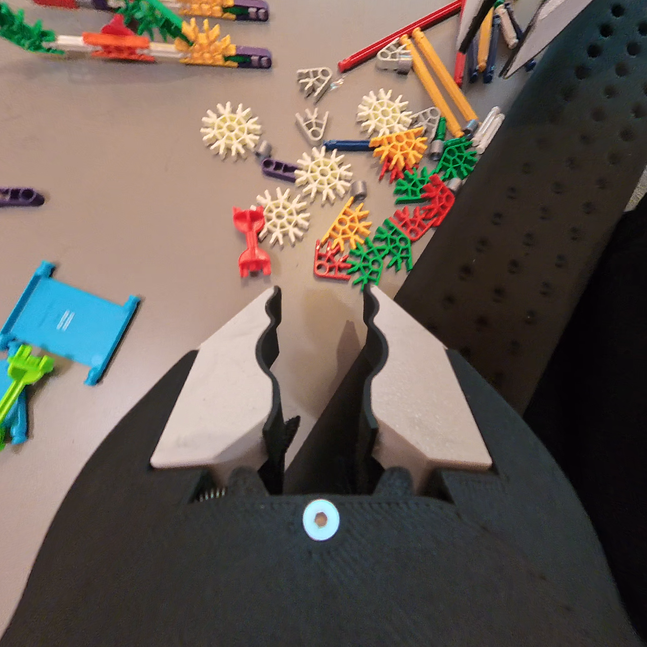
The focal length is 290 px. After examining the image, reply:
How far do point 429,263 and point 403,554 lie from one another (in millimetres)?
163

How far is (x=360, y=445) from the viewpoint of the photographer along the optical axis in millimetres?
158

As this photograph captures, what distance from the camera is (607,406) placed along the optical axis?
162mm

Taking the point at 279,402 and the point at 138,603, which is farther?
the point at 279,402

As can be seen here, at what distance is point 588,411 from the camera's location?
6.84 inches

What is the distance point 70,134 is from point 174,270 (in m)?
0.11

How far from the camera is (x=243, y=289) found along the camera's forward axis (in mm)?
182

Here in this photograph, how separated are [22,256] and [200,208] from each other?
0.11m

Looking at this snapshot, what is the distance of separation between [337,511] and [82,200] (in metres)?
0.23

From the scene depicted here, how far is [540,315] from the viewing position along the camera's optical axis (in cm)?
17.5

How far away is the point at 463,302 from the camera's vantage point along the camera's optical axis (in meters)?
0.17

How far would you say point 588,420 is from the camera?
17.4cm

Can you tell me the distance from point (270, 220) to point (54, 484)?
7.62 inches

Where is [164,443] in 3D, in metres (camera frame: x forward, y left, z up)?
(0.066, 0.036, -0.027)

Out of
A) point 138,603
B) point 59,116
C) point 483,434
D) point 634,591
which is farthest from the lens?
point 59,116

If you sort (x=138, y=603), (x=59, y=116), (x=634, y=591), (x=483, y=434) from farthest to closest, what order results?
(x=59, y=116)
(x=634, y=591)
(x=483, y=434)
(x=138, y=603)

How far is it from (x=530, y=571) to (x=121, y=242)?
224 millimetres

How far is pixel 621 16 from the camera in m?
0.21

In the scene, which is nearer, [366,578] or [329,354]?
[366,578]

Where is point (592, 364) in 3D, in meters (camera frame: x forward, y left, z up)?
(0.174, -0.161, -0.024)

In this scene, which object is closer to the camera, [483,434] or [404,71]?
[483,434]

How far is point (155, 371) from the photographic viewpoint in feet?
0.56

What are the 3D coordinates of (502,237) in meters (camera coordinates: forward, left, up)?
(0.180, -0.112, 0.054)
